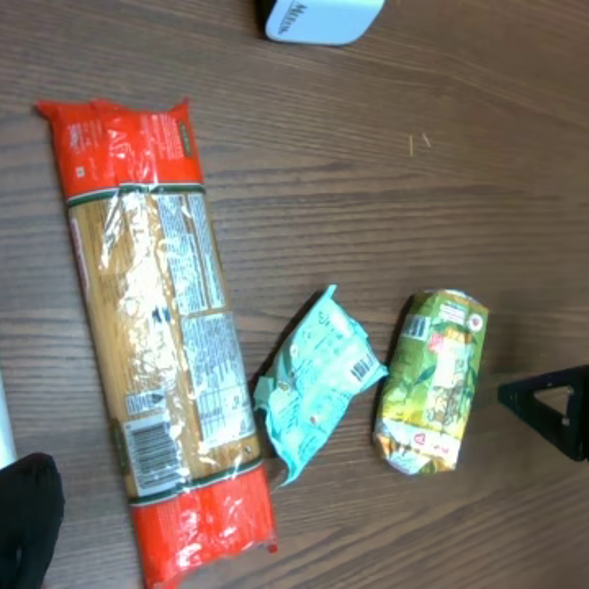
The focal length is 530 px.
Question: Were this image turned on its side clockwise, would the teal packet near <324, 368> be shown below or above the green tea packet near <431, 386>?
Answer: Above

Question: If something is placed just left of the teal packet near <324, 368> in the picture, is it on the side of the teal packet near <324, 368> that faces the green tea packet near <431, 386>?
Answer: No

